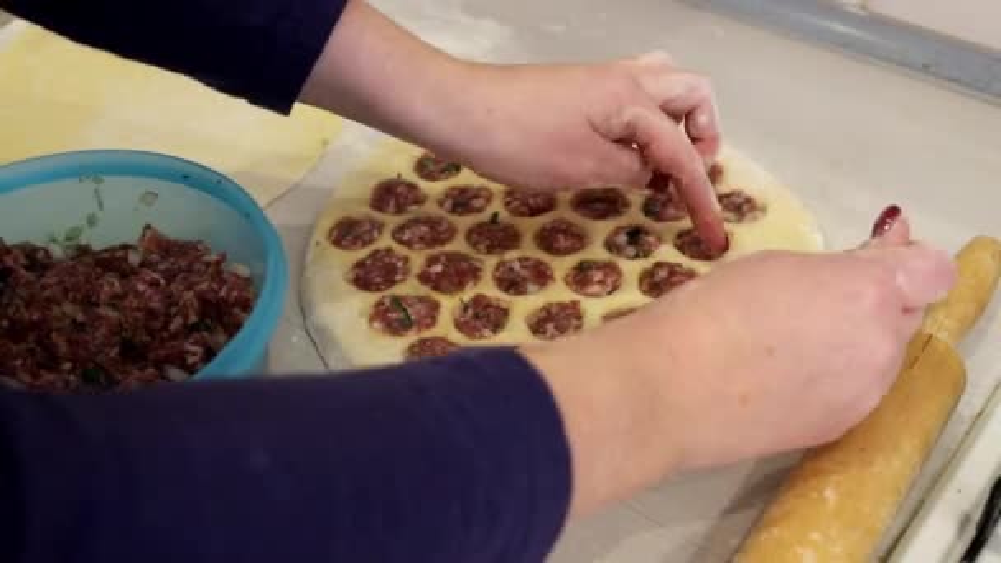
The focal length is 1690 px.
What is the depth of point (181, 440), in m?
0.551
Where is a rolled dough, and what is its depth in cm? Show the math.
Pixel: (395, 158)
Edges: (302, 282), (810, 213)
Span in pixels = √((810 − 302)² + (282 − 213)²) = 513 px
Real span ≈ 26.0 cm
Distance = focal length × real span ÷ span in pixels = 1690 × 26.0 ÷ 513 = 85.7 cm
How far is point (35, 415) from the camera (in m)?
0.540
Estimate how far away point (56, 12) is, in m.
0.744
